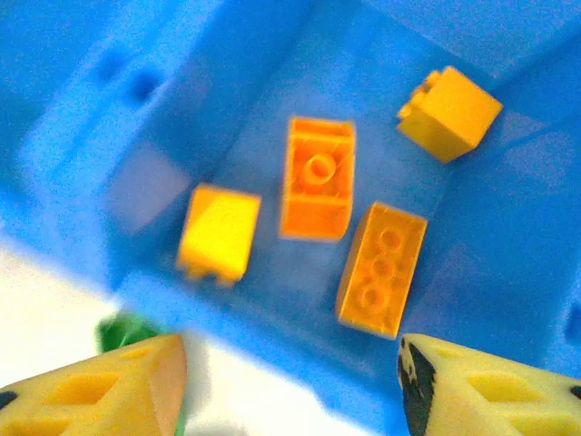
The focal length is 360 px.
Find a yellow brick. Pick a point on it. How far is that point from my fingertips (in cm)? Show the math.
Where the fingertips would meet: at (291, 353), depth ≈ 9.3 cm
Yellow brick: at (222, 215), depth ≈ 17.0 cm
Forward = object depth − fingertip depth = 17.0 − 9.3 = 7.7 cm
Right of the fingertips ≈ -3.2 cm
Down from the fingertips ≈ -3.7 cm
Distance = √(forward² + right² + down²) = √(7.7² + (-3.2)² + (-3.7)²) = 9.1 cm
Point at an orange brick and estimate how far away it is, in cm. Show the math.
Position in the image: (320, 168)
Opposite edges: (314, 238), (323, 120)
Size in pixels = √((323 − 314)² + (238 − 120)²) = 118 px
True size ≈ 6.0 cm
Distance = focal length × true size ÷ size in pixels = 360 × 6.0 ÷ 118 = 18.3 cm
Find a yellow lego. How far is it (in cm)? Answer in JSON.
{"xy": [448, 113], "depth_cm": 19.5}
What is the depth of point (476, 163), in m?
0.199
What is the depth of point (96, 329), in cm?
17.1
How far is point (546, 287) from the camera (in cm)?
11.8
